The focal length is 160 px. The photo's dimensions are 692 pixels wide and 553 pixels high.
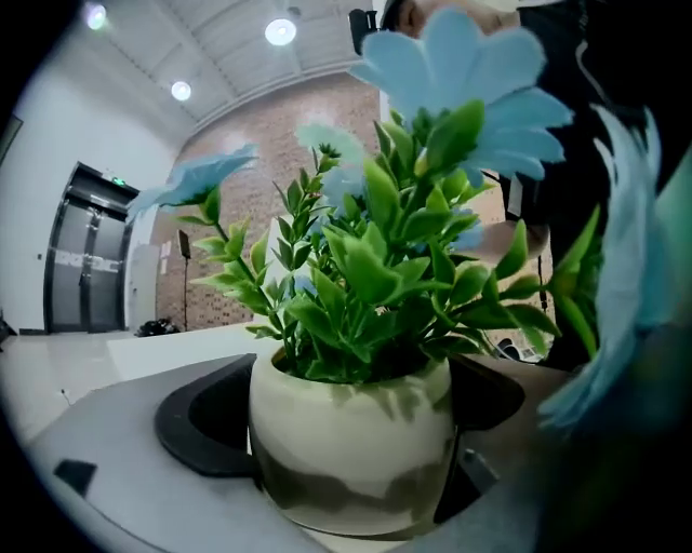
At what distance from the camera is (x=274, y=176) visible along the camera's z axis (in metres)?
1.90

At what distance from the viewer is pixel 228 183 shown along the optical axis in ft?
6.63

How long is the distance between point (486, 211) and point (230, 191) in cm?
340.6

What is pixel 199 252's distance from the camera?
1.94 meters

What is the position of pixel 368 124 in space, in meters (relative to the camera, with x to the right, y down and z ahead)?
(0.245, -2.098, 1.822)

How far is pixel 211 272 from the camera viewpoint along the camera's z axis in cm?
185.5

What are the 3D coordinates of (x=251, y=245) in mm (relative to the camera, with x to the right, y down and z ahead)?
(-1206, -347, 1808)

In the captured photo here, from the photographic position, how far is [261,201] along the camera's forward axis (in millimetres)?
1871

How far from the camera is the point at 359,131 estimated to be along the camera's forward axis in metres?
1.82

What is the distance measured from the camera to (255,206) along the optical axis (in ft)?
6.14

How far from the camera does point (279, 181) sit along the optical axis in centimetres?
187.1
